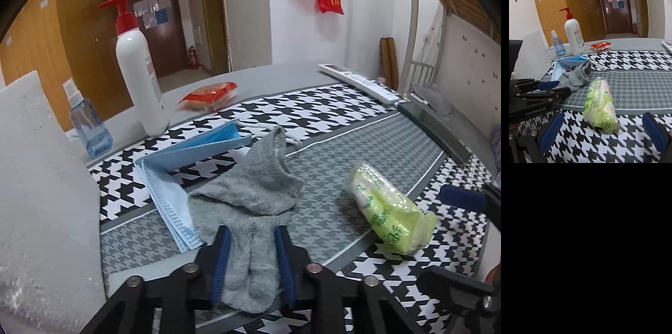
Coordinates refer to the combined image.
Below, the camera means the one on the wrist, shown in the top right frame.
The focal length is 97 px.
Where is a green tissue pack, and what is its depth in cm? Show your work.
Position in the image: (600, 104)
Edge pixels: (583, 111), (613, 103)
Size in pixels = sqrt((613 - 583)^2 + (111 - 103)^2) = 31 px
Real size ≈ 4.4 cm
Depth = focal length * real size / size in pixels = 97 * 4.4 / 31 = 13.8 cm
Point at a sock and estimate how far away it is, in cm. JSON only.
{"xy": [577, 77], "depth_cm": 21.4}
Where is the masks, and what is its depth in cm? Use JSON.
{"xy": [569, 63], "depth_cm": 25.7}
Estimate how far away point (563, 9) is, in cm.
24.2
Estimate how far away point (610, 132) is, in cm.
11.8
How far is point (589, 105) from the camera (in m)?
0.14
